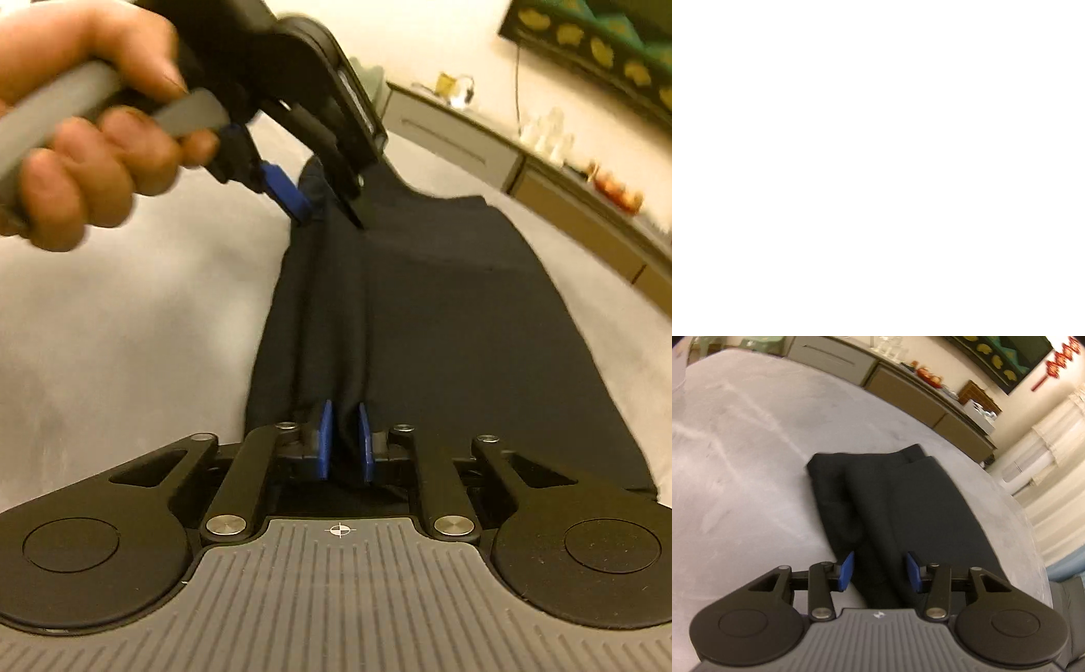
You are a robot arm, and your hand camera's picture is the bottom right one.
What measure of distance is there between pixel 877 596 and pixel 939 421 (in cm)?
133.9

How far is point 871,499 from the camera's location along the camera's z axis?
0.163 m

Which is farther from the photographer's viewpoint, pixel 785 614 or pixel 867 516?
pixel 867 516

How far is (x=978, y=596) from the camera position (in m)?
0.065

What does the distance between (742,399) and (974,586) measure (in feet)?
1.093

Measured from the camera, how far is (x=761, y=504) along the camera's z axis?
0.480ft

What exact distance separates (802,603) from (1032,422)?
223.0cm

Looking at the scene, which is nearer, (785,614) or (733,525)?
(785,614)

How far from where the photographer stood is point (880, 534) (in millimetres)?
149

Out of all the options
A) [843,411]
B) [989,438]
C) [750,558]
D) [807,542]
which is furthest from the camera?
[989,438]

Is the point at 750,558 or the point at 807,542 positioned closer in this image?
the point at 750,558

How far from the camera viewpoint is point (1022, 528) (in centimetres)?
51.5

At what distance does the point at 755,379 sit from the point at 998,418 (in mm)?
1911

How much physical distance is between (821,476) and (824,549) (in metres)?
0.066

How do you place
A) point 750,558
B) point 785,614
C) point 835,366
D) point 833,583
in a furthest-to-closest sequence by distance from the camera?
1. point 835,366
2. point 750,558
3. point 833,583
4. point 785,614

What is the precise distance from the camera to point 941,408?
111.7cm

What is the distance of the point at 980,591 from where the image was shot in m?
0.068

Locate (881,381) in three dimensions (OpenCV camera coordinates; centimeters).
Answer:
(1.7, -81.9, 100.7)

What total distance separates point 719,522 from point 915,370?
1.439 meters

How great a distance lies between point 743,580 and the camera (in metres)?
0.108

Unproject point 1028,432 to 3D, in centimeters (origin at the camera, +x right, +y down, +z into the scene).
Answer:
(139.3, -74.3, 127.0)

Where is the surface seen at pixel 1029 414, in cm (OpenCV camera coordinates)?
(147.1, -95.2, 126.9)

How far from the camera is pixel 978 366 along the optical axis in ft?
3.368
